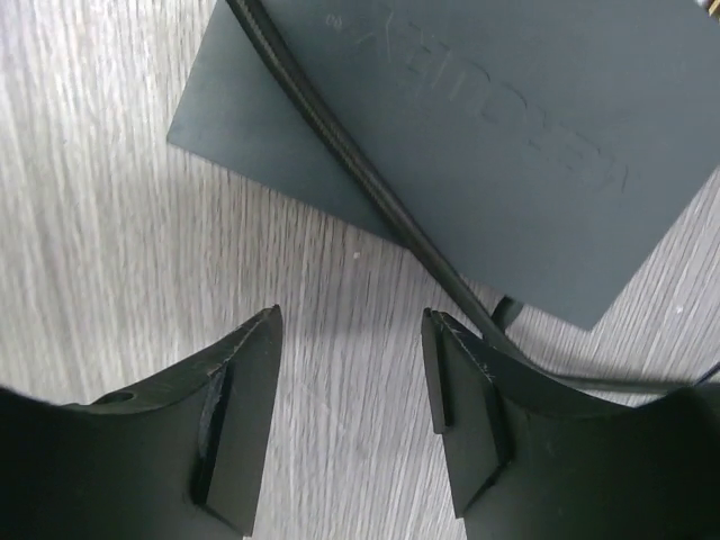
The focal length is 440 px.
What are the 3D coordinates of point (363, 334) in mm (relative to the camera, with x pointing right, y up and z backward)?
(1, -26, -178)

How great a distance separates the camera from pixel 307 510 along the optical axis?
215 millimetres

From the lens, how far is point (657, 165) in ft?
0.466

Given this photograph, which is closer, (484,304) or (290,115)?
(290,115)

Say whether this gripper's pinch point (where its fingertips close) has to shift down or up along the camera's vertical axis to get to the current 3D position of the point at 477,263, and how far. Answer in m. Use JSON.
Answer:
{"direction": "up", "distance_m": 0.020}

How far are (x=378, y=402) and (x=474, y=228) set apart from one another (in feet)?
0.309

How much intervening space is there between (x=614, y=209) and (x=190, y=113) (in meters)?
0.135

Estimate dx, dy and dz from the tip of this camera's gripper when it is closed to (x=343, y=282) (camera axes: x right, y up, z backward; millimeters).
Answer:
(-4, 13, -17)

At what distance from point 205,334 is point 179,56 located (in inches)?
3.73

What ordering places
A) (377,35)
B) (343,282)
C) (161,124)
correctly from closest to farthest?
(377,35), (161,124), (343,282)

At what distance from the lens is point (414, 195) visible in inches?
5.17

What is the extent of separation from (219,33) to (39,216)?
0.084 meters

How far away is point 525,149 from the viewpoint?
0.132m

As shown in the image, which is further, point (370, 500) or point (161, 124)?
point (370, 500)

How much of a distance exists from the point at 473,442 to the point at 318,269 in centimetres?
8.8

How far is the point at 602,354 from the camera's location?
20.7 centimetres

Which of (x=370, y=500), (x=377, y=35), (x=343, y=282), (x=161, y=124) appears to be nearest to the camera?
(x=377, y=35)

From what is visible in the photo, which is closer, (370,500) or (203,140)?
(203,140)

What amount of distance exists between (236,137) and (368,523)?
20.3 centimetres

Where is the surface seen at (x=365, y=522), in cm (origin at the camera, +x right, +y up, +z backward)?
(0.2, -13.1, -22.6)

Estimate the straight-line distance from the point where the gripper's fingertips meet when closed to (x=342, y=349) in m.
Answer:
0.033

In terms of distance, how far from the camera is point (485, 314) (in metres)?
0.161

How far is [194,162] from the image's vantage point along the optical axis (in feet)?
0.457

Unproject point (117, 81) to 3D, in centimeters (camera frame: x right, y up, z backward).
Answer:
(-7.1, 5.4, -12.6)

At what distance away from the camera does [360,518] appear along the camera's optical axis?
0.224m

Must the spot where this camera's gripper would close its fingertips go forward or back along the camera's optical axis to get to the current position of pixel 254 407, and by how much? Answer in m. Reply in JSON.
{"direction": "back", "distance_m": 0.036}

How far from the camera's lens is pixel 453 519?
238 millimetres
